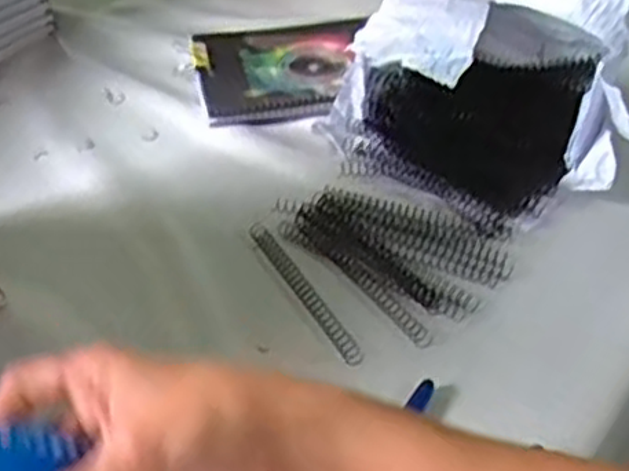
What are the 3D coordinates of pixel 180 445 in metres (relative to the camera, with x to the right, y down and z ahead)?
(-0.049, 0.076, 0.316)

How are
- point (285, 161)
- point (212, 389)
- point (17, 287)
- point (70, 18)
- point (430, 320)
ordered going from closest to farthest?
point (212, 389), point (430, 320), point (17, 287), point (285, 161), point (70, 18)

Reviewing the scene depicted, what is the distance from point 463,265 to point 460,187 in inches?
3.51

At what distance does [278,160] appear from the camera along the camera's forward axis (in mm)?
711

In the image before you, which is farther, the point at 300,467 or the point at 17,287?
the point at 17,287

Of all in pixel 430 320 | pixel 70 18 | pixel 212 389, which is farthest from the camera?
pixel 70 18

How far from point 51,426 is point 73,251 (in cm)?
31.0

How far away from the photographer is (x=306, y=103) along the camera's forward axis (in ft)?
2.524

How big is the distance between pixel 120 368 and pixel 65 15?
0.686 m

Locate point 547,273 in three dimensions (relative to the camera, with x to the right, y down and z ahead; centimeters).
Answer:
(16.5, 2.7, 61.6)

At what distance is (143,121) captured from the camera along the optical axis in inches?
30.62

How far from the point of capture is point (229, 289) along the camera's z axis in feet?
1.985

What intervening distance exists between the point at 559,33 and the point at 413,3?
0.365 ft

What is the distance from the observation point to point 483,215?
0.635 metres

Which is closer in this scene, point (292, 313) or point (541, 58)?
point (292, 313)

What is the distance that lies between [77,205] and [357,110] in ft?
0.738

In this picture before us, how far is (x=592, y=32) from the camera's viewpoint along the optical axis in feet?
2.051

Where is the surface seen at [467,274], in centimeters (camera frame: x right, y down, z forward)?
(10.3, 2.7, 59.2)

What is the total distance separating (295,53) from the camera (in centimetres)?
83.0

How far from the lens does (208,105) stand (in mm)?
747

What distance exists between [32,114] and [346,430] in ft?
1.839

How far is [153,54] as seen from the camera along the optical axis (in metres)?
0.843

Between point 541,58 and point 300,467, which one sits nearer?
point 300,467
